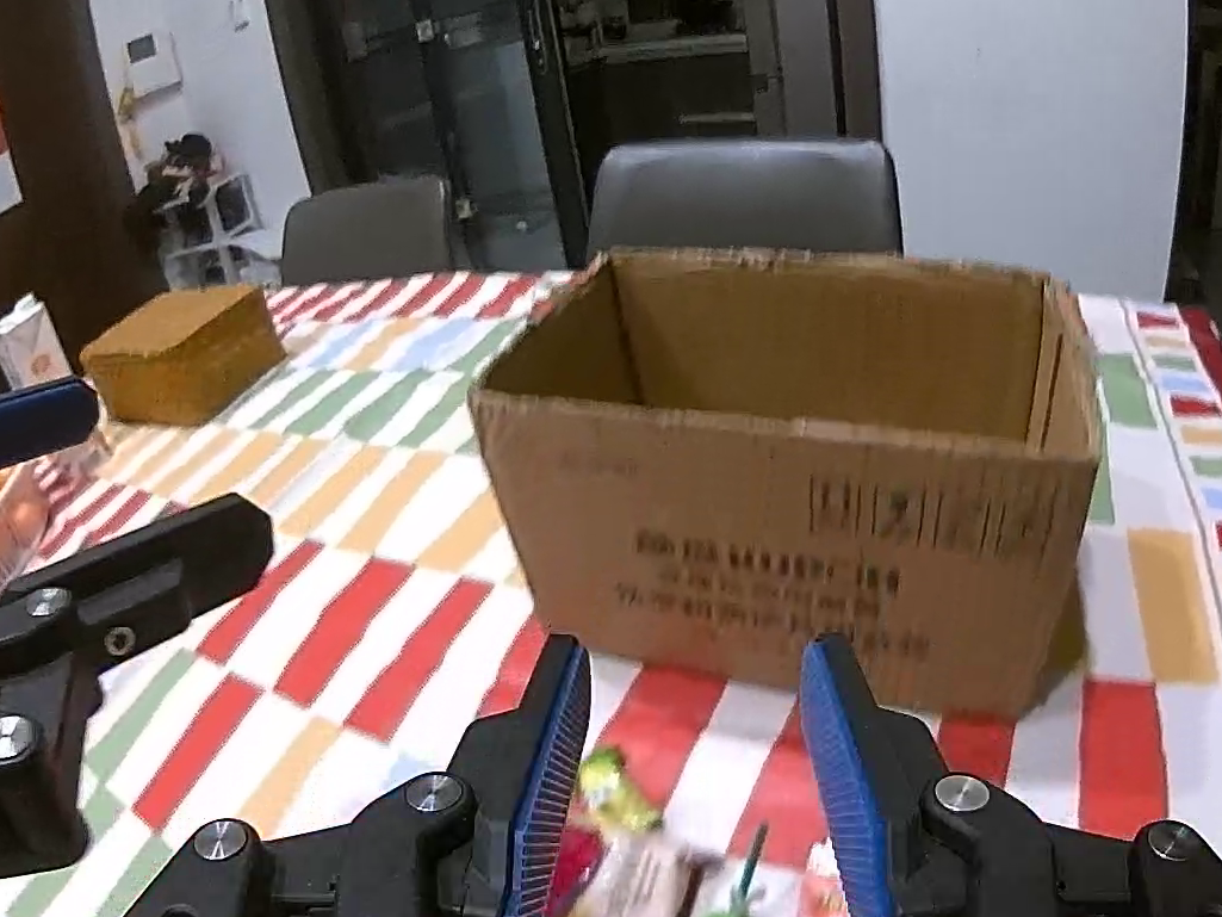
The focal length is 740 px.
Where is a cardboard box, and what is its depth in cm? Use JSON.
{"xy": [740, 456], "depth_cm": 24.3}
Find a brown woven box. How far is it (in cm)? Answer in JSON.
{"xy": [184, 353], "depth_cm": 60.0}
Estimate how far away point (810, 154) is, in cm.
77.7
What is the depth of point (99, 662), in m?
0.078
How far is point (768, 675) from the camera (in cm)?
31.8
